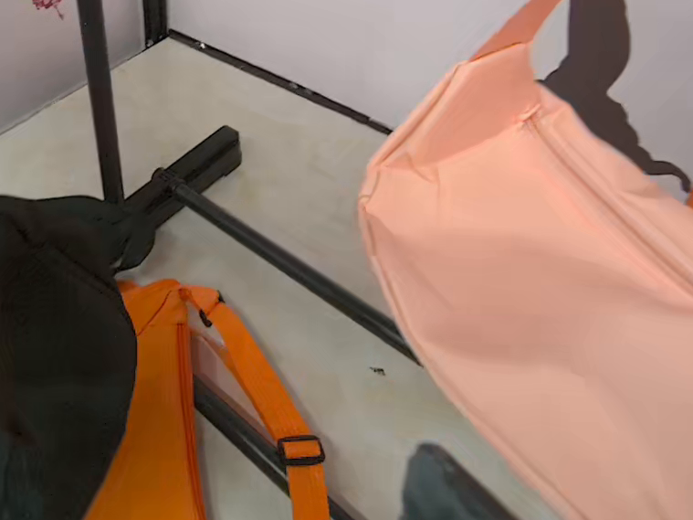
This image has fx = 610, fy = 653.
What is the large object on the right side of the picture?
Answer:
It is a peach-colored fabric bag with a zipper and a strap.
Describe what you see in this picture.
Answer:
Peach, orange and black fabric items, including bags with straps, are shown around a black metal rack above a pale floor.
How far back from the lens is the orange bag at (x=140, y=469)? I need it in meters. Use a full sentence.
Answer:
The camera sees the orange bag at (x=140, y=469) at a depth of 0.463 m.
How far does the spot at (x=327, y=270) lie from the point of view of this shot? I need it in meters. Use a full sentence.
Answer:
Measured from the camera, the spot at (x=327, y=270) is 0.663 m away.
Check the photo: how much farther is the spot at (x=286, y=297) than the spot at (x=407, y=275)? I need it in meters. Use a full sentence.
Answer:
In this image, the spot at (x=286, y=297) is behind the spot at (x=407, y=275) by roughly 0.284 m.
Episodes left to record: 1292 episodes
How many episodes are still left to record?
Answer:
There are 1292 episodes left to record.
